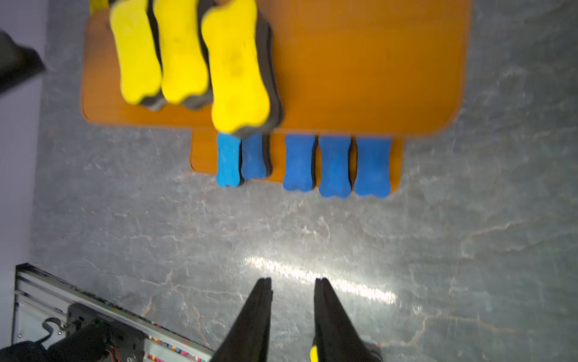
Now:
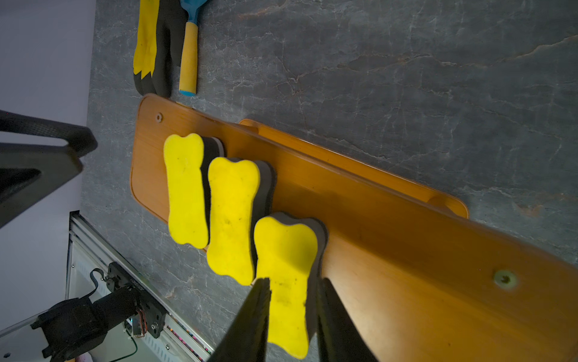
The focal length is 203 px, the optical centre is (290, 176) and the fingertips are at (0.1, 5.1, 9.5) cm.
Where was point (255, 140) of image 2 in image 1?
out of view
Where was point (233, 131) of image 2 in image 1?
out of view
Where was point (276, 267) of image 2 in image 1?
[226, 44]
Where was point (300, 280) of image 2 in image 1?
[247, 40]
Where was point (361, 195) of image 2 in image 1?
out of view
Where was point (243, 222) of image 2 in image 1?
[190, 29]
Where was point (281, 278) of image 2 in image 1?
[232, 52]
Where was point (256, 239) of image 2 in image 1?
[204, 35]
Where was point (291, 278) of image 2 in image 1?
[241, 44]
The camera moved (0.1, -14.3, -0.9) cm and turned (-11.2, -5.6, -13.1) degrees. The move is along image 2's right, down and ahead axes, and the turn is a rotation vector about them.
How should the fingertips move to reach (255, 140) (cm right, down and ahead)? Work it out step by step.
Same point in image 1: out of view, so can't triangulate
Depth by eye: about 13.5 cm
Right of the camera: about -2.3 cm
Down from the camera: about -2.2 cm
From the fingertips = (right, down, depth) - fingertips = (-2.3, -2.2, 13.5) - (0.1, 5.1, 9.5) = (-2.4, -7.3, 4.0) cm
Between the fingers? no
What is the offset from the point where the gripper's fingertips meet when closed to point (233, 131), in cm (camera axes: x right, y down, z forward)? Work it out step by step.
Same point in image 1: out of view, so can't triangulate
Depth by eye: about 14.2 cm
Right of the camera: about -4.0 cm
Down from the camera: about -2.9 cm
From the fingertips = (right, down, depth) - fingertips = (-4.0, -2.9, 14.2) - (0.1, 5.1, 9.5) = (-4.1, -8.0, 4.7) cm
Between the fingers? no
